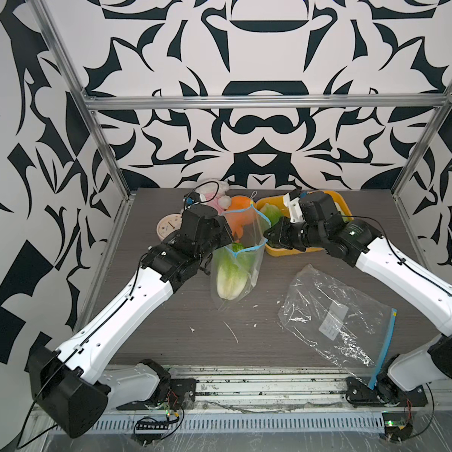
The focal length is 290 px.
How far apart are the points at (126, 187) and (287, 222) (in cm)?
85.4
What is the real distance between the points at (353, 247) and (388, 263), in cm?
6.3
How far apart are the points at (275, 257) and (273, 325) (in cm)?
24.0
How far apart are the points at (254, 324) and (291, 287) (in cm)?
16.0
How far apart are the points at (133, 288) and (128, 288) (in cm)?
1.0
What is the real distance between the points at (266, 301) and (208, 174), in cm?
58.5
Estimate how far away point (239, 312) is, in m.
0.910
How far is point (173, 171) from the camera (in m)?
1.195
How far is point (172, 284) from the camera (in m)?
0.502
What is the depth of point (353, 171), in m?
1.211
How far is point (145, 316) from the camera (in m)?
0.478
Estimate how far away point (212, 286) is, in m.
0.891
